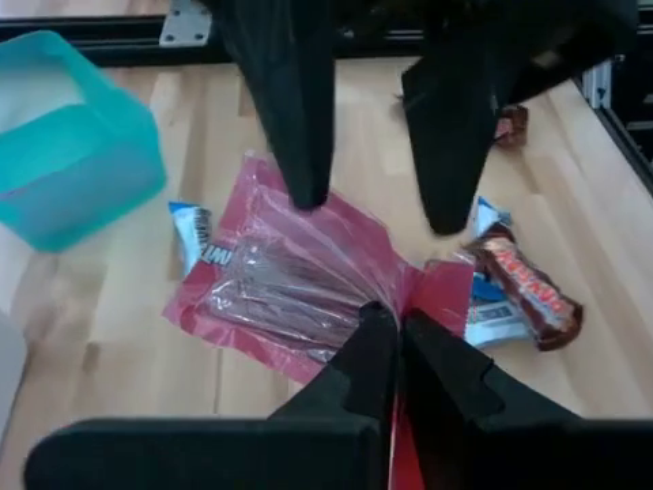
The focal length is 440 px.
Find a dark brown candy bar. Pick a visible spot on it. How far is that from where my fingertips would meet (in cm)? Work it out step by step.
Where the fingertips would meet: at (398, 326), depth ≈ 11.0 cm
Dark brown candy bar: at (551, 311), depth ≈ 27.4 cm
Ahead = object depth - fingertip depth = 27.4 - 11.0 = 16.4 cm
Right of the fingertips ≈ 11.1 cm
Down from the fingertips ≈ 2.0 cm
Distance = √(ahead² + right² + down²) = √(16.4² + 11.1² + 2.0²) = 19.9 cm
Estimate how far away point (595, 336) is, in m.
0.302
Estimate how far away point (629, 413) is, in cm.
27.2
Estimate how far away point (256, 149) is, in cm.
40.3
